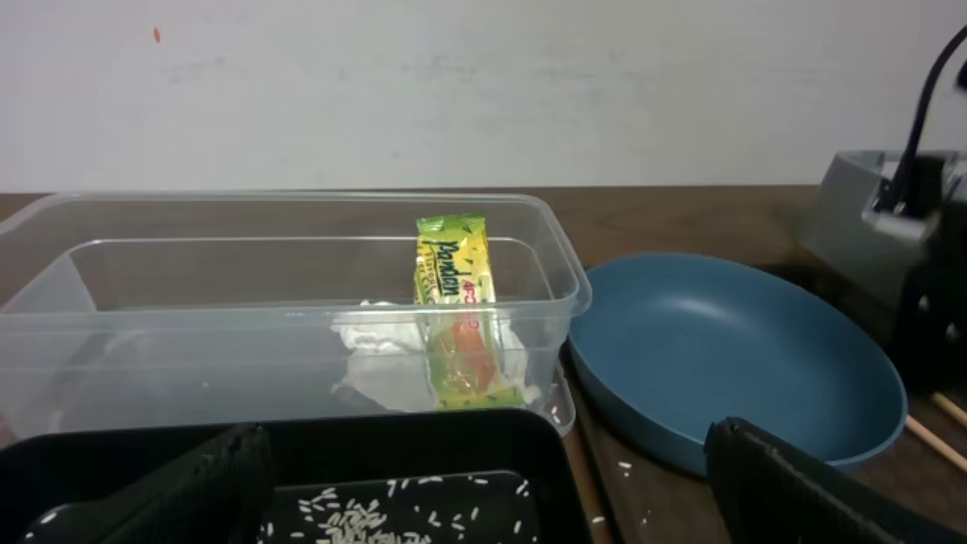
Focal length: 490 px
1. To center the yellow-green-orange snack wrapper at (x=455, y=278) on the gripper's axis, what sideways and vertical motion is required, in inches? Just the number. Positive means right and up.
(-0.8, -2.8)
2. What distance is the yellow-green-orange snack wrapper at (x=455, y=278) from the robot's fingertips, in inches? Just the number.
8.8
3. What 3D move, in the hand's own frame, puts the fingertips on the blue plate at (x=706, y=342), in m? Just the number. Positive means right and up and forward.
(+0.167, -0.140, +0.242)
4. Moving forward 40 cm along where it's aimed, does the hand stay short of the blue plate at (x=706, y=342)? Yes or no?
no
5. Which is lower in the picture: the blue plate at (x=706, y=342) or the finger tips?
the finger tips
